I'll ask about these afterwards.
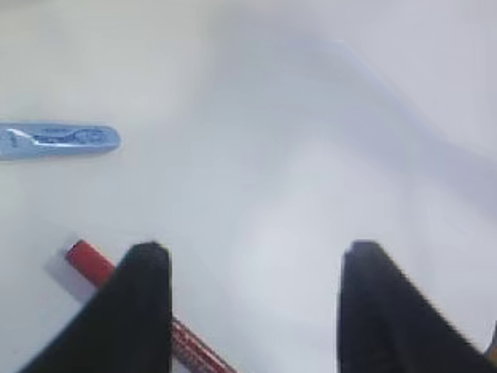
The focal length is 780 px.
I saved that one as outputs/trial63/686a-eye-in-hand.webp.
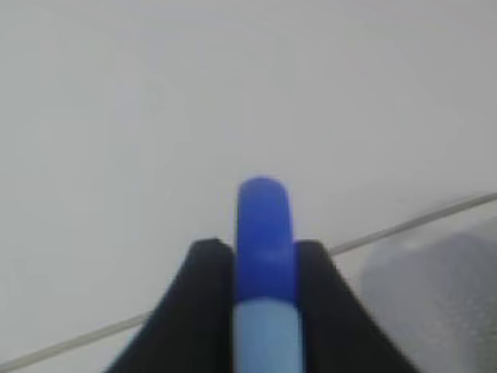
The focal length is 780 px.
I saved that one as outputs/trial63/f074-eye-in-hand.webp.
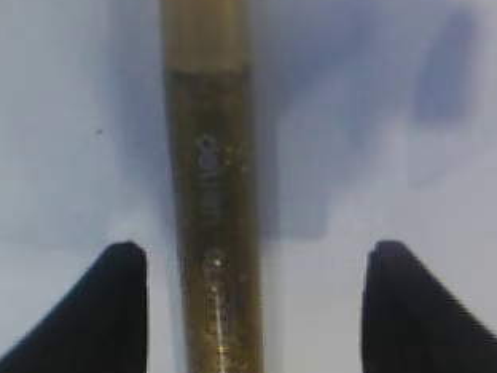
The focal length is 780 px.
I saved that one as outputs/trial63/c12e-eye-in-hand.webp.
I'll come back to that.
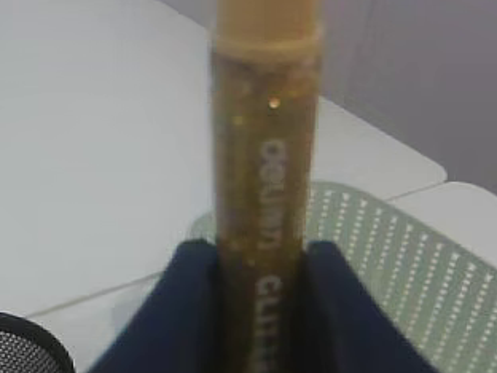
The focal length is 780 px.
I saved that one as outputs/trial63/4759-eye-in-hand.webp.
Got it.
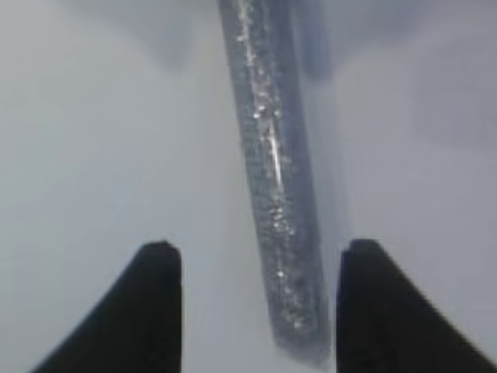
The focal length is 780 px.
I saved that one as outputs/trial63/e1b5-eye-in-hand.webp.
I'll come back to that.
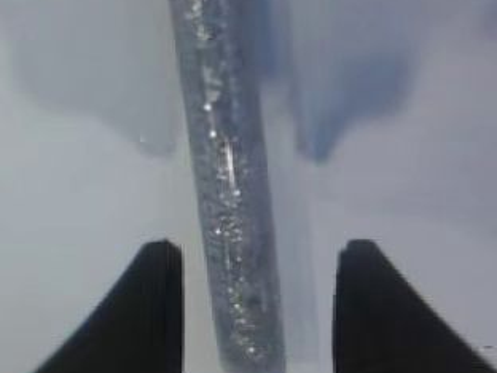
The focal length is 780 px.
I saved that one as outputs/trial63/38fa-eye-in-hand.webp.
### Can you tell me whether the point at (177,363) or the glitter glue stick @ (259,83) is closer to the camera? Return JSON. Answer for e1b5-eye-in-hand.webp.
{"answer": "point at (177,363)"}

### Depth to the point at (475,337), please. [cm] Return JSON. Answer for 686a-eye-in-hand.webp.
{"answer_cm": 53.2}

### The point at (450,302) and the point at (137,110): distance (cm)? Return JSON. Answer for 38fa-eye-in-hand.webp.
{"answer_cm": 7.5}

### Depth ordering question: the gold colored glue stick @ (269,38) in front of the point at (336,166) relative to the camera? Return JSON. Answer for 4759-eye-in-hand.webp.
{"answer": true}

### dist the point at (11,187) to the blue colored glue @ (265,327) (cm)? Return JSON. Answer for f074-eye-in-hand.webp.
{"answer_cm": 29.9}

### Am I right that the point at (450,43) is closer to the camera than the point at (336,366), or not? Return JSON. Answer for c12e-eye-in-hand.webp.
{"answer": true}

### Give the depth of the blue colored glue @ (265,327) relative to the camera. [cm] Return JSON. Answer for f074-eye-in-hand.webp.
{"answer_cm": 9.1}

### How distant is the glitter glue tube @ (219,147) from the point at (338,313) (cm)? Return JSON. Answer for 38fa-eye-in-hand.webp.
{"answer_cm": 4.2}

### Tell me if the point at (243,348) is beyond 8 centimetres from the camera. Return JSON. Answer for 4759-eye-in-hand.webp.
{"answer": true}

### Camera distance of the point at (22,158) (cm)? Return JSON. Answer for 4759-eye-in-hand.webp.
{"answer_cm": 65.8}

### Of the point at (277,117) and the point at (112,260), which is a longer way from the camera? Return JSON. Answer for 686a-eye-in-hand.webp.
{"answer": "point at (277,117)"}

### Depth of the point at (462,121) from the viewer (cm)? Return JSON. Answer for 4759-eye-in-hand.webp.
{"answer_cm": 137.6}

